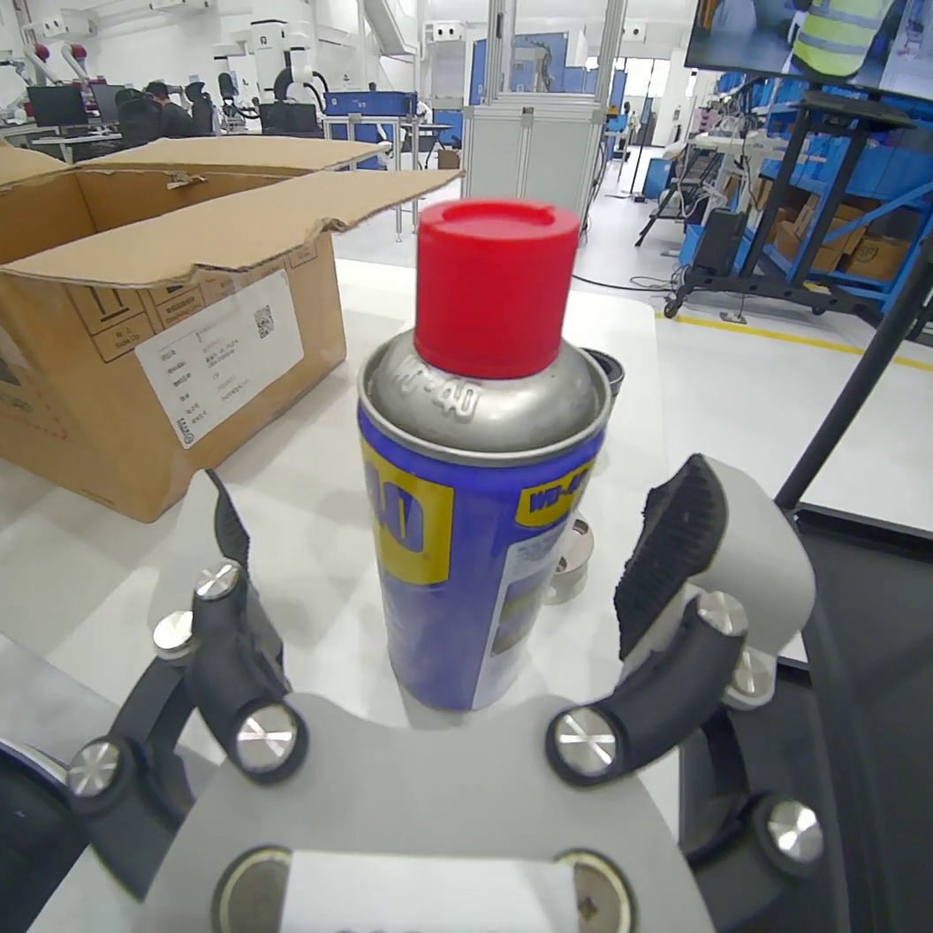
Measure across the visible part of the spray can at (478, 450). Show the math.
Actual span ≈ 5.7 cm
Edge pixels: (358, 407), (583, 489)
Span in the image = √((583 - 358)² + (489 - 407)²) = 239 px
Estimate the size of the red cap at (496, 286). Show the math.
Actual span ≈ 3.6 cm
Edge pixels: (493, 377), (499, 200)
Span in the image = √((499 - 493)² + (377 - 200)²) = 177 px
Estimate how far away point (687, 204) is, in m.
3.40
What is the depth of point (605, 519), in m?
0.27
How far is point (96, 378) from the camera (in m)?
0.21
